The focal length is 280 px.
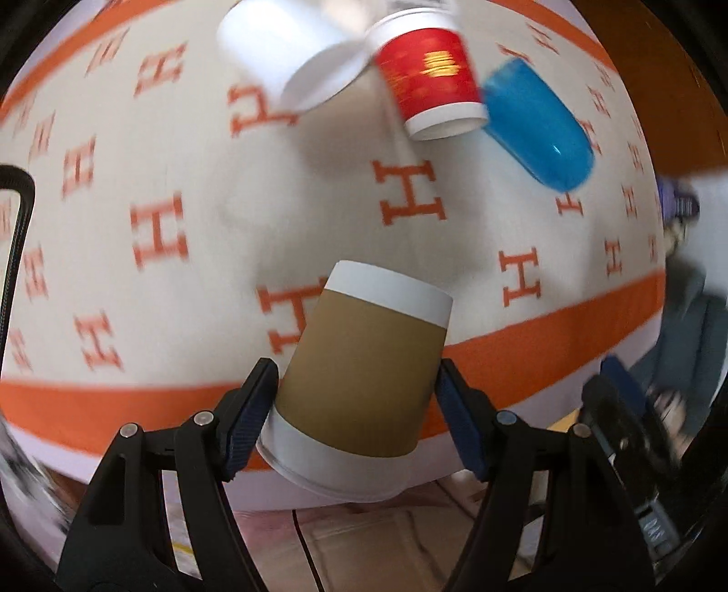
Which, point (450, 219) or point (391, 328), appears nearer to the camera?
point (391, 328)

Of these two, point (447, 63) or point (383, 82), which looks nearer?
point (447, 63)

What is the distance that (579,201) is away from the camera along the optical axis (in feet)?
0.709

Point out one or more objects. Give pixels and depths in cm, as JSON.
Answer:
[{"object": "tabletop", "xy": [181, 218], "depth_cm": 15.8}, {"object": "glossy translucent blue tumbler", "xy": [537, 125], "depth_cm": 14.5}, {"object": "paper cup", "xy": [359, 378], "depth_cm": 8.9}, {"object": "red cup", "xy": [430, 77], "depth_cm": 12.4}, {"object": "plain white cup", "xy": [282, 54], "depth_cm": 11.1}]

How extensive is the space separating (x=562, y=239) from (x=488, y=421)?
22.5 centimetres

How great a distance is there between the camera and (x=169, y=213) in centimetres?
15.6

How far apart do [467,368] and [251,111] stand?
0.252 metres

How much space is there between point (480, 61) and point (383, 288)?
0.860ft

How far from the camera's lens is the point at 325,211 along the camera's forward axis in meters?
0.175

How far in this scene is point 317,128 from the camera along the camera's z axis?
6.64 inches

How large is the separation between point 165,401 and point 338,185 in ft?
0.674

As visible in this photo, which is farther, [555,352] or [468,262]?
[555,352]

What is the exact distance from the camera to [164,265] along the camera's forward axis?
0.158m

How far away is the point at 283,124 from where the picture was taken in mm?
164

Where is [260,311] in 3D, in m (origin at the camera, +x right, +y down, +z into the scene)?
(-0.063, 0.016, 0.174)

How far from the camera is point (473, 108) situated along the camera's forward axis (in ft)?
0.431

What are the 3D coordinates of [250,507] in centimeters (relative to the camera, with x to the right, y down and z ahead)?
(-9.9, 20.2, 18.3)

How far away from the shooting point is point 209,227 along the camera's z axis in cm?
16.3
